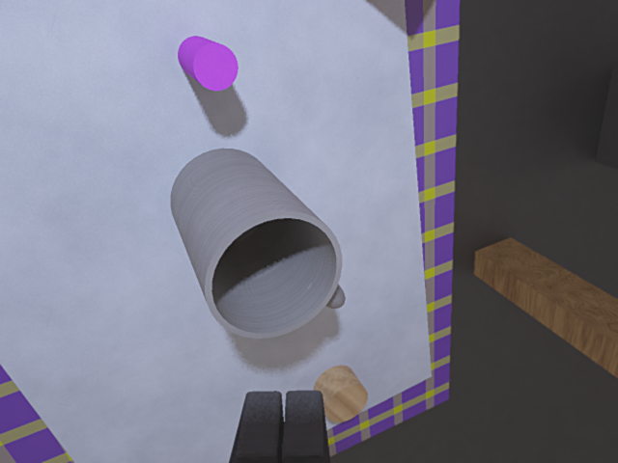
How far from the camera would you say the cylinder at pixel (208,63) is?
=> 0.216 m
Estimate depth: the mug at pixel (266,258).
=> 0.284 m
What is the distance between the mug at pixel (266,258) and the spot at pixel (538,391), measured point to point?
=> 2.450 m
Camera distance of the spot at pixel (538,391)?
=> 2.304 m
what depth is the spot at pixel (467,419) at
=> 2.154 m
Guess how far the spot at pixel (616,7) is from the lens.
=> 1.468 m
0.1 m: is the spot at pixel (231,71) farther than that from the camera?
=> yes
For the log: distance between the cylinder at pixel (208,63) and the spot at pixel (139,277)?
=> 0.147 m
